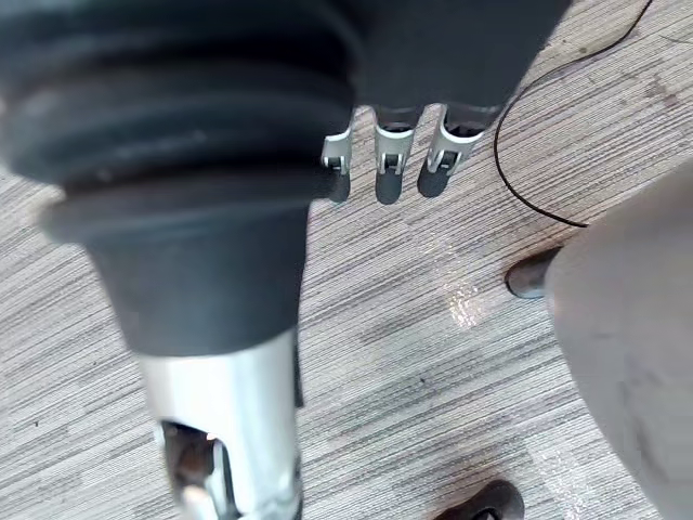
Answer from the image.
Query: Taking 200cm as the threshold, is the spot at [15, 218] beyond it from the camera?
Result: no
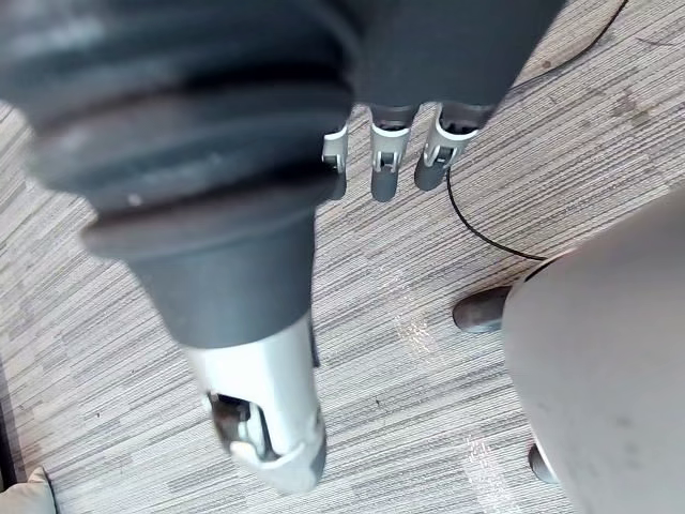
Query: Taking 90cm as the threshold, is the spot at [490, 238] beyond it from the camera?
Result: no
